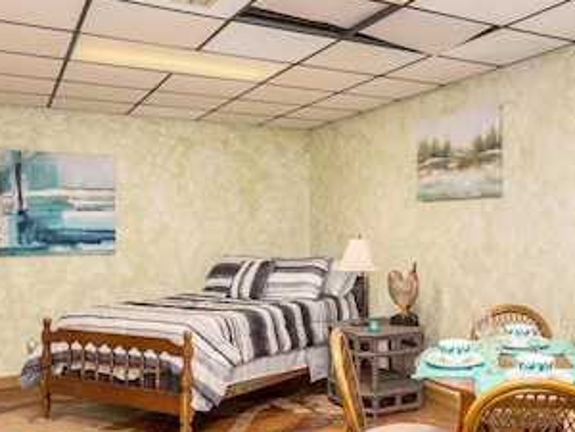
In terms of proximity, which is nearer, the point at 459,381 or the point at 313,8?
the point at 459,381

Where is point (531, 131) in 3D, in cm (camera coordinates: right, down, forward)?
(156, -54, 375)

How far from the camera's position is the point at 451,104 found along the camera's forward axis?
14.9ft

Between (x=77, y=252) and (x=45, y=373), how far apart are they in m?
1.50

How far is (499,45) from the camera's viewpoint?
349cm

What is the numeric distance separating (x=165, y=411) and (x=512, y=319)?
7.57 ft

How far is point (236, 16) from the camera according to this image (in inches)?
127

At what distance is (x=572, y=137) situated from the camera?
3439mm

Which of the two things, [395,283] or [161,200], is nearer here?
[395,283]

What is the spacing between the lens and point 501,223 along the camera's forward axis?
13.2 feet

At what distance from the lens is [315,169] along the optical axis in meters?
6.72

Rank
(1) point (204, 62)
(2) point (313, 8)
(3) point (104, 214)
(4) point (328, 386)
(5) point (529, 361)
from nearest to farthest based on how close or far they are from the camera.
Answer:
(5) point (529, 361) < (2) point (313, 8) < (1) point (204, 62) < (4) point (328, 386) < (3) point (104, 214)

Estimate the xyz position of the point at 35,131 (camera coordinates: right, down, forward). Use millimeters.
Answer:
(-2183, -746, 5932)

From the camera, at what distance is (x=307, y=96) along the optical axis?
16.7ft

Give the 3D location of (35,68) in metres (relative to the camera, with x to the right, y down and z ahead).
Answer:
(-1.63, -0.97, 4.43)

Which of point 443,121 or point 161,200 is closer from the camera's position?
point 443,121

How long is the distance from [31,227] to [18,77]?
162 cm

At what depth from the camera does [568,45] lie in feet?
11.2

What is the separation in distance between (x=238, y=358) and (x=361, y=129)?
8.18ft

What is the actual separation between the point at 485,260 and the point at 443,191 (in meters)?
0.67

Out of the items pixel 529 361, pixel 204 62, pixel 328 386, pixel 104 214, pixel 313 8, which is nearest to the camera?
pixel 529 361

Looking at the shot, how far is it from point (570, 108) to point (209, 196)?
393cm

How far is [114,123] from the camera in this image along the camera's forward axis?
243 inches
